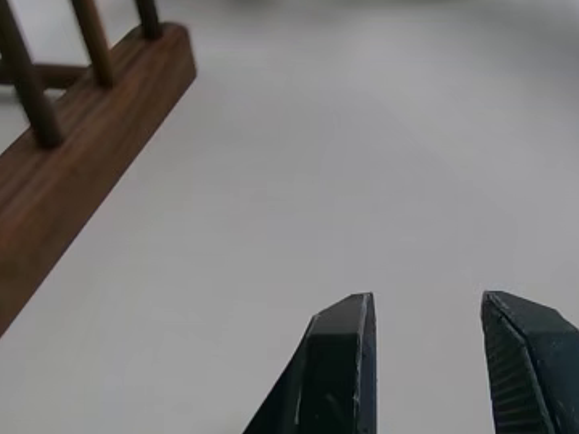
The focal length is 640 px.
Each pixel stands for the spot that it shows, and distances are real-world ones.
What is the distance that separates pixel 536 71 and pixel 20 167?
0.19 meters

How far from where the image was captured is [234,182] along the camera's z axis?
0.21 meters

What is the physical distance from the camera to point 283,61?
0.28 metres

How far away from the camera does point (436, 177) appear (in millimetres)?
206

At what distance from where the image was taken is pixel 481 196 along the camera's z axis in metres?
0.20

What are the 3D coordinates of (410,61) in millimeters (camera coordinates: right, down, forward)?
(51, -65, 266)

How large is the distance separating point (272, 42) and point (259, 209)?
0.11m

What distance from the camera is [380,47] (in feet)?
0.91

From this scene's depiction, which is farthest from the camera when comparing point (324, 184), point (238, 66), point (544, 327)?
point (238, 66)

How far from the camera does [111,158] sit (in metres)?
0.22

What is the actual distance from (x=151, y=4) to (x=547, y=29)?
0.17 meters

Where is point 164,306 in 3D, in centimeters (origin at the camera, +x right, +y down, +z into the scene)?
(-3.3, 2.4, 17.5)

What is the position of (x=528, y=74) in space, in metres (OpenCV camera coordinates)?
(0.098, -0.059, 0.254)

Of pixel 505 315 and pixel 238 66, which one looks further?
pixel 238 66

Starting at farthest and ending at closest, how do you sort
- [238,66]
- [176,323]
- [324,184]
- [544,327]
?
[238,66], [324,184], [176,323], [544,327]

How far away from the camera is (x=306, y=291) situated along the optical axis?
173 millimetres

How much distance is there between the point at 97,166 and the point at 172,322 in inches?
2.56

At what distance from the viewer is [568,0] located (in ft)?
1.01

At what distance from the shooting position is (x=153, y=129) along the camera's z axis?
24.0cm

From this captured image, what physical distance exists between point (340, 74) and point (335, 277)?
4.52 inches

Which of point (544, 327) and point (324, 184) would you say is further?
point (324, 184)

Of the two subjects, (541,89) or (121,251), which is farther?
(541,89)

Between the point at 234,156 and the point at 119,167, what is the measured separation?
0.04 m
